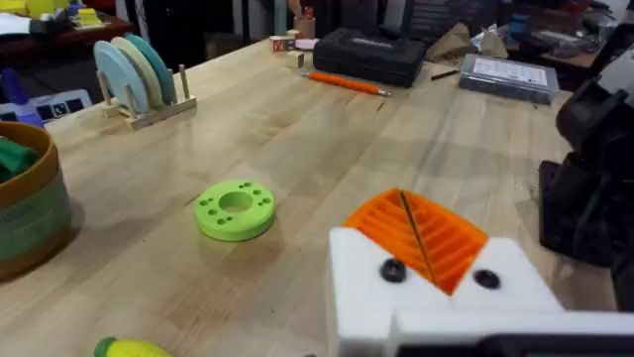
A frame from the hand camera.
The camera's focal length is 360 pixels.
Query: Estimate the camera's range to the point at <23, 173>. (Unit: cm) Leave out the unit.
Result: 29.8
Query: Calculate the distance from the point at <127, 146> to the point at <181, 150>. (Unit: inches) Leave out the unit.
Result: 3.1
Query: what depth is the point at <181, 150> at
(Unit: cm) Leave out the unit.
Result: 52.3
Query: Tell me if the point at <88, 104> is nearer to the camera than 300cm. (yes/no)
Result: yes
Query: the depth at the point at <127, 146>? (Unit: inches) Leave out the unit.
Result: 20.7
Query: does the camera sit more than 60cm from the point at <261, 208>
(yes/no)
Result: no
